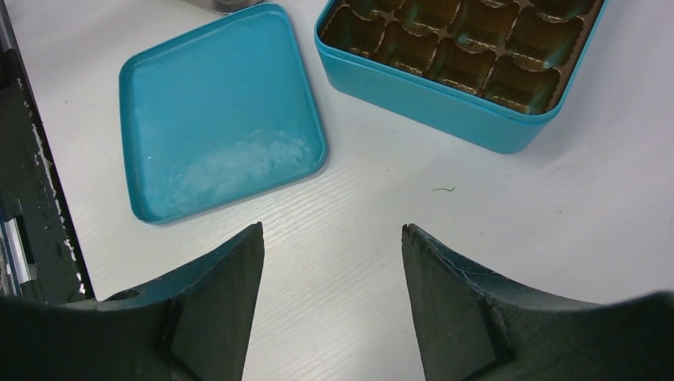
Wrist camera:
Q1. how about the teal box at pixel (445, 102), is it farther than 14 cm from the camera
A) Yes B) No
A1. A

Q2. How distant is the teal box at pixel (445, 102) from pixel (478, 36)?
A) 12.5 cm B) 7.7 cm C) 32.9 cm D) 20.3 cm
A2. B

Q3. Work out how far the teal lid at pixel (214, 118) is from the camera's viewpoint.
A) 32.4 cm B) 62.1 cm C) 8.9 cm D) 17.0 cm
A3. A

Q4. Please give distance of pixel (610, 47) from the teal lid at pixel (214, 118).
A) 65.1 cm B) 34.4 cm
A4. B

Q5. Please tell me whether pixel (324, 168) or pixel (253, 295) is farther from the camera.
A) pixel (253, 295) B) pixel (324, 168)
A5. B

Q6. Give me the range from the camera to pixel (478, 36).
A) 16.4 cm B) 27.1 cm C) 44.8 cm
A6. B

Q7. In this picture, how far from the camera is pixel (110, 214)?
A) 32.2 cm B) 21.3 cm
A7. A

